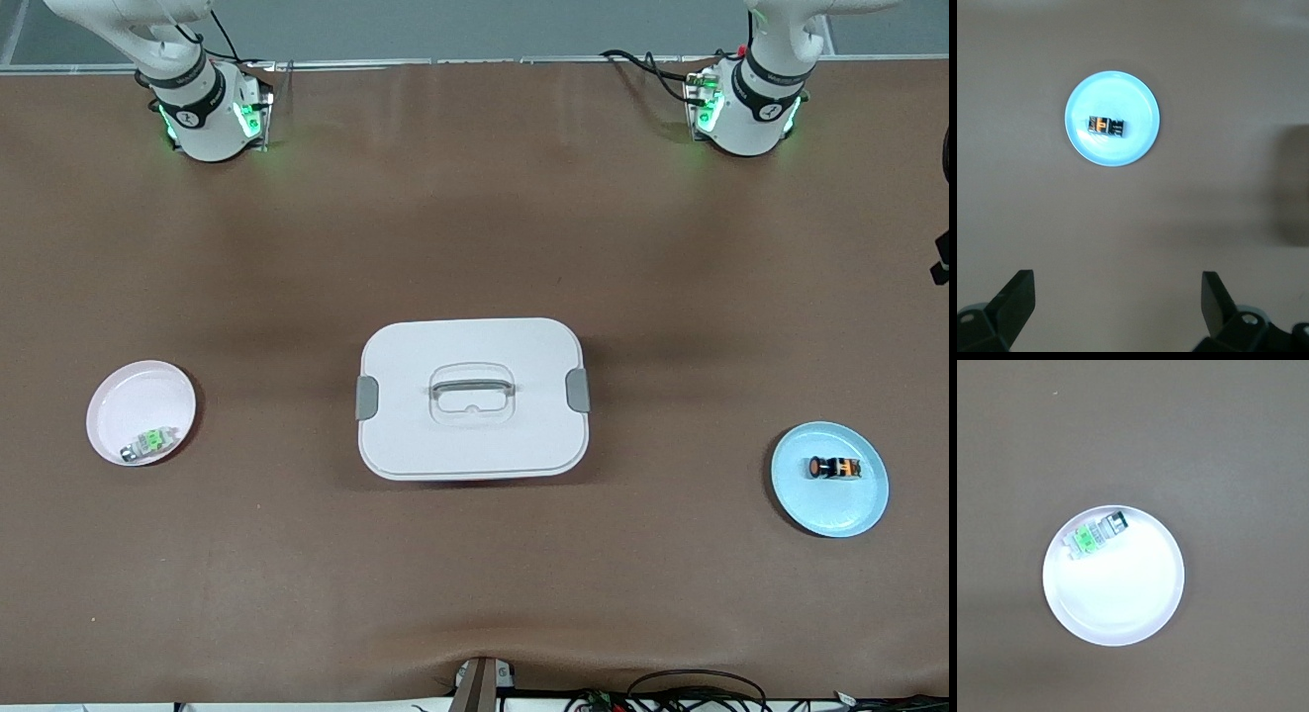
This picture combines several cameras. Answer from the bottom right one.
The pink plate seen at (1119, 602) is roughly 7.3 in across.
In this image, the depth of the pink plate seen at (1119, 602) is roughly 24.9 in.
